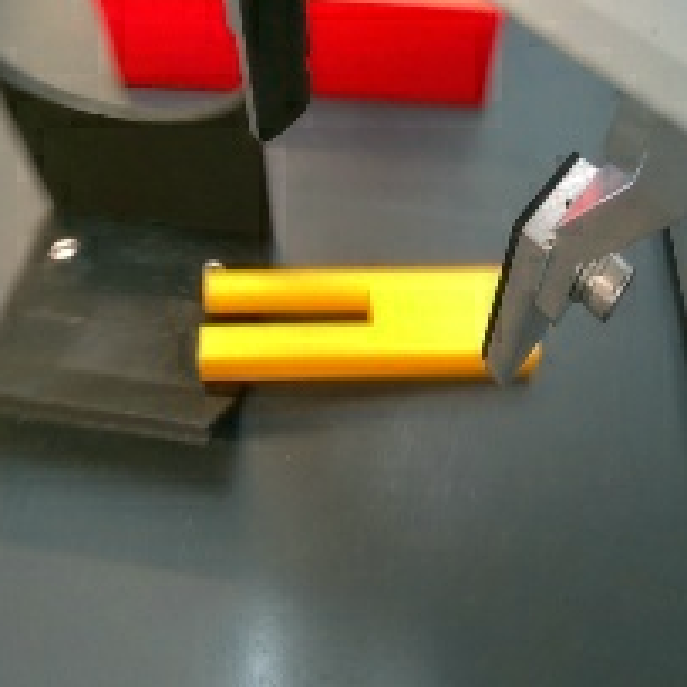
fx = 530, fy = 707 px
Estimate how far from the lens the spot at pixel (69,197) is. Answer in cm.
26.9
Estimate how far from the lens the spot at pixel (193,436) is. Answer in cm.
19.3
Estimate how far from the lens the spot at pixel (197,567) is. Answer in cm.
21.0
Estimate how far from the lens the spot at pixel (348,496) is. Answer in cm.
22.1
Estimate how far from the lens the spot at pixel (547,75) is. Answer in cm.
33.3
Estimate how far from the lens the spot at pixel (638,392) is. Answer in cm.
24.1
